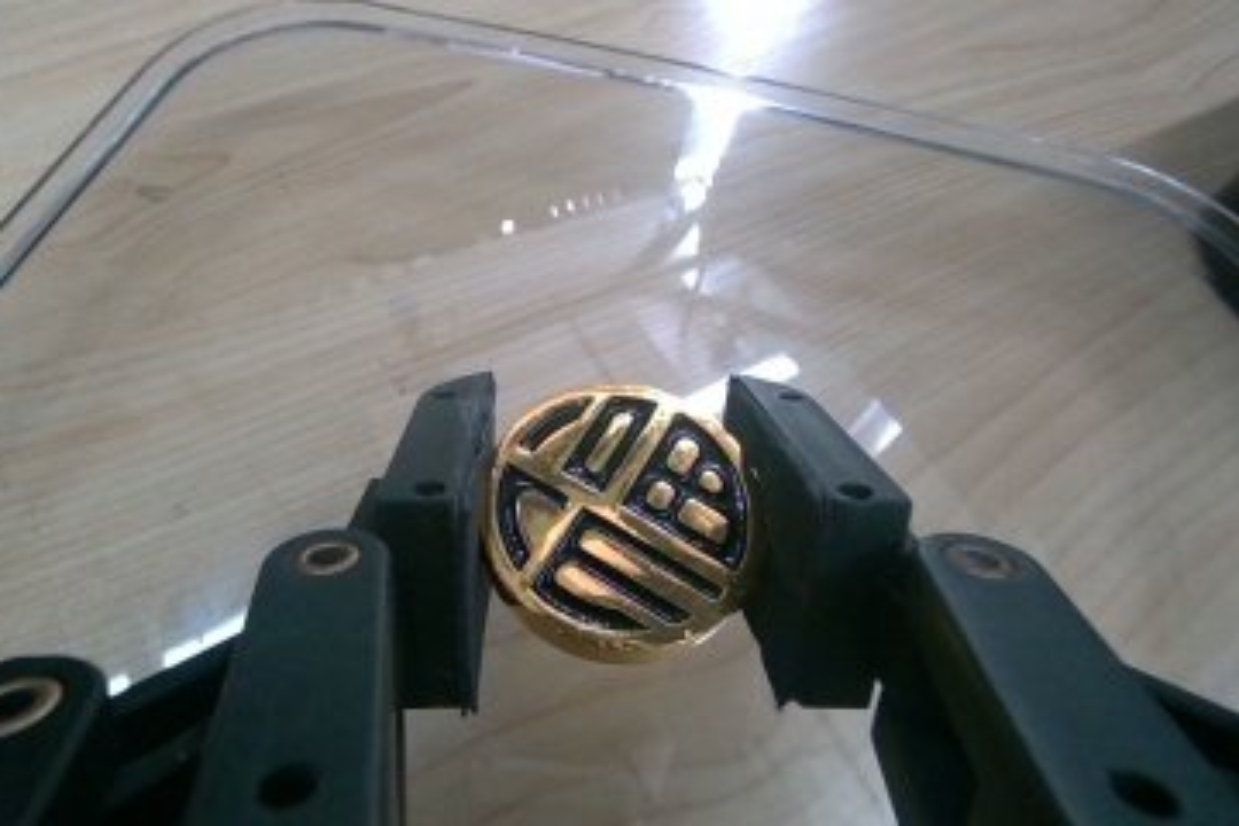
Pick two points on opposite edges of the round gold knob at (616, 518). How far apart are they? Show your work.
Actual size ≈ 3.6 cm
Edges: (596, 387), (639, 659)
Apparent size = √((639 - 596)² + (659 - 387)²) = 275 px
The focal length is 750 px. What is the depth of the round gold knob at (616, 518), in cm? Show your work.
Distance from the camera = focal length · actual size / apparent size = 750 · 3.6 / 275 = 9.8 cm
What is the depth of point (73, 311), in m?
0.17
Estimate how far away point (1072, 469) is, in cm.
15.7
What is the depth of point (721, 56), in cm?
22.9
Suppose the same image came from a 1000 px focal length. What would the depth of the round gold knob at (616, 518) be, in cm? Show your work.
Distance from the camera = focal length · actual size / apparent size = 1000 · 3.6 / 275 = 13.1 cm
